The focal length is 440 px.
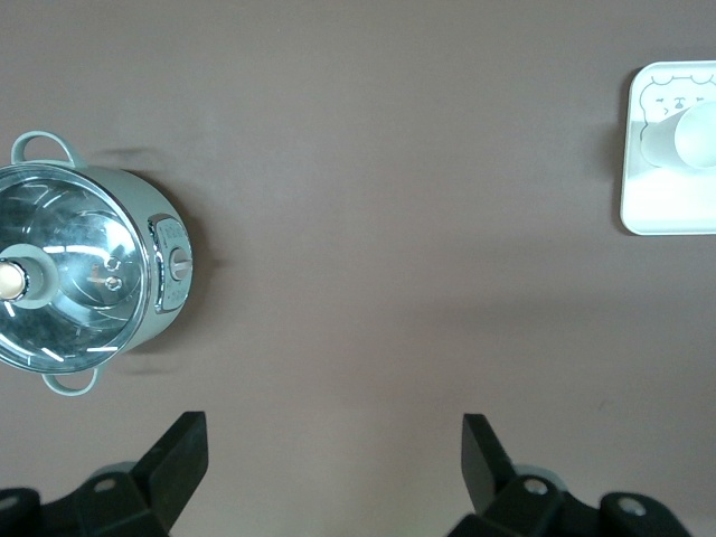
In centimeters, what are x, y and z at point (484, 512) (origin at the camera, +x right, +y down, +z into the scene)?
(2.8, 5.5, 9.9)

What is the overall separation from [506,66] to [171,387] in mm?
654

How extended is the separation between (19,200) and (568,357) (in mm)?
733

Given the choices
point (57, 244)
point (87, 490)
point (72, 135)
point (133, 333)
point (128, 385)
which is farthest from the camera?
point (128, 385)

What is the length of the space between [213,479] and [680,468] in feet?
2.33

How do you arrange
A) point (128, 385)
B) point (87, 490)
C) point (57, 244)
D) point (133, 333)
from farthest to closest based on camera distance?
point (128, 385) > point (57, 244) > point (133, 333) > point (87, 490)

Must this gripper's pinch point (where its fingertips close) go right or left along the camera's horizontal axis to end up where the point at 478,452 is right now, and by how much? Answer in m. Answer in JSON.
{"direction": "right", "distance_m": 0.045}

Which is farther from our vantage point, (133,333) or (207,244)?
(207,244)

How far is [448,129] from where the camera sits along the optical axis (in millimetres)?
578

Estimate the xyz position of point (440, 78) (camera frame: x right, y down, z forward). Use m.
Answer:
(0.104, -0.256, 0.568)

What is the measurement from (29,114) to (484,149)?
2.043ft

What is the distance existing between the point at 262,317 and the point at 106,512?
0.54 metres

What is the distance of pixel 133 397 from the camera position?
0.65 meters

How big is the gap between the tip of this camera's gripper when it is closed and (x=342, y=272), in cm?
45.3

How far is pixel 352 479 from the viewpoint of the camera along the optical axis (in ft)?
2.17

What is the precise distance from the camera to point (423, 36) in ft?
1.84

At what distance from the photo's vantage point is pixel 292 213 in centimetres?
60.1

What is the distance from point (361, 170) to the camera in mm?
590

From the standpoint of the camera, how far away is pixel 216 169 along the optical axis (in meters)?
0.59

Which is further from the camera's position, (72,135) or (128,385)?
(128,385)

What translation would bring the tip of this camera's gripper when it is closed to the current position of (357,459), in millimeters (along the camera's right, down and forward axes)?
(4, 220, 492)

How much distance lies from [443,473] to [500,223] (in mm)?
384

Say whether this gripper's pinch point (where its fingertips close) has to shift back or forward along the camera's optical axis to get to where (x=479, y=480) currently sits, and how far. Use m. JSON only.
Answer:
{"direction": "back", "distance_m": 0.036}

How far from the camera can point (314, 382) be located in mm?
639

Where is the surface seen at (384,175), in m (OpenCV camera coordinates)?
(0.031, -0.134, 0.590)

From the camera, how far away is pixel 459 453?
650mm

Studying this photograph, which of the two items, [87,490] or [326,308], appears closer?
[87,490]
